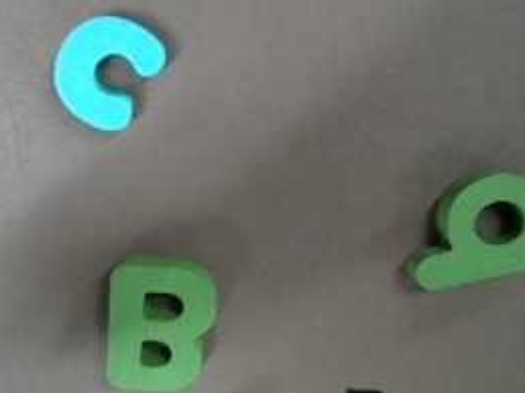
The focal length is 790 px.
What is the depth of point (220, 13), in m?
0.182
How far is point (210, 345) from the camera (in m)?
0.194
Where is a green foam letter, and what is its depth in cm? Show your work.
Location: (157, 343)
Endpoints: (160, 390), (164, 256)
Apparent size = sqrt((164 - 160)**2 + (390 - 256)**2) = 134 px
Real size ~ 3.3 cm
Distance = focal length * real size / apparent size = 790 * 3.3 / 134 = 19.5 cm
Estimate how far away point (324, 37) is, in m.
0.183
